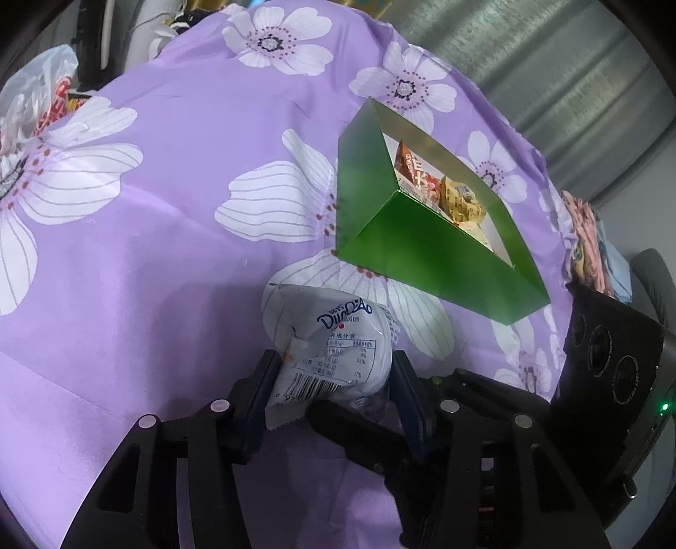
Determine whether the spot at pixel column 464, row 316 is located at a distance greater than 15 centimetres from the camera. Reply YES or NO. YES
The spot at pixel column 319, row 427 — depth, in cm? About 9.9 centimetres from the camera.
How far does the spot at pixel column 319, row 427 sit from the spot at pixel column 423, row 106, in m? I get 0.584 metres.
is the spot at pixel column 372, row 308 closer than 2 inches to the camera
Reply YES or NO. NO
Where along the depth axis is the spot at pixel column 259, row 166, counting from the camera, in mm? Close to 180 millimetres.
